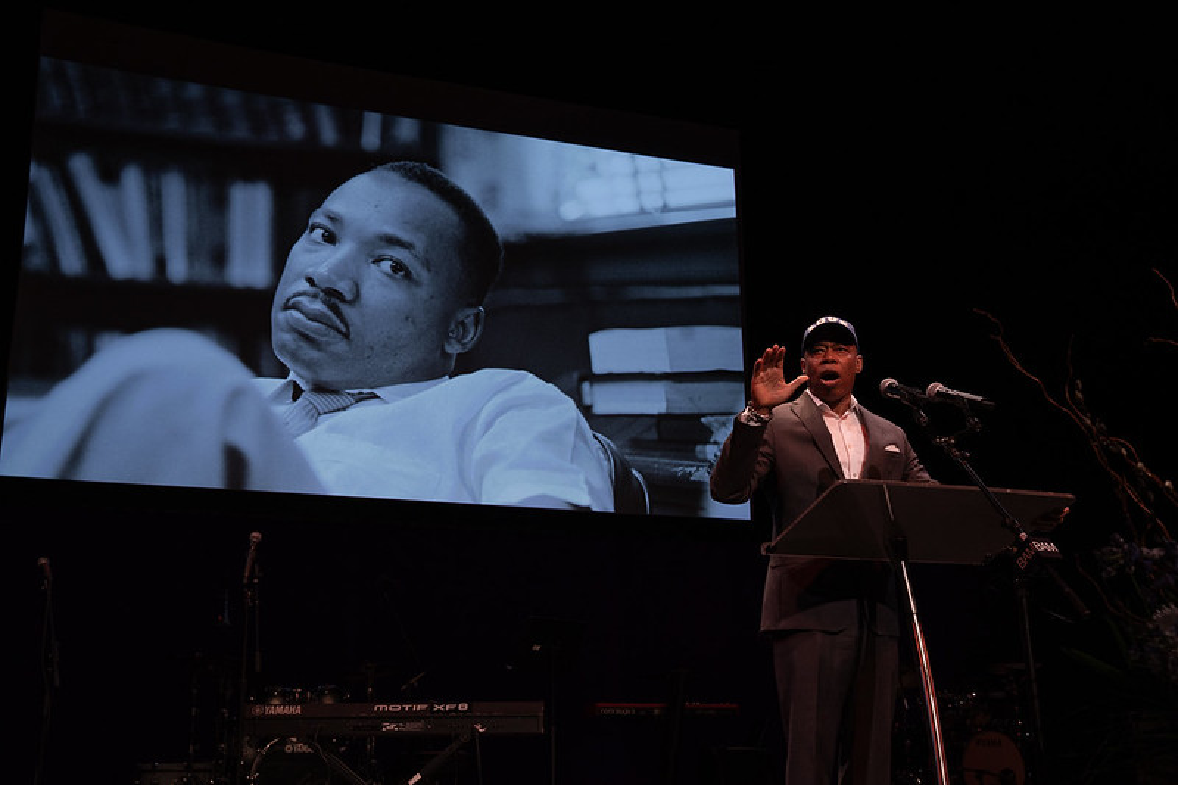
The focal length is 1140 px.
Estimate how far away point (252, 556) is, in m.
4.855
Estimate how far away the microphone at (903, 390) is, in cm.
284.3
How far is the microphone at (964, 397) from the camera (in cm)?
286.7
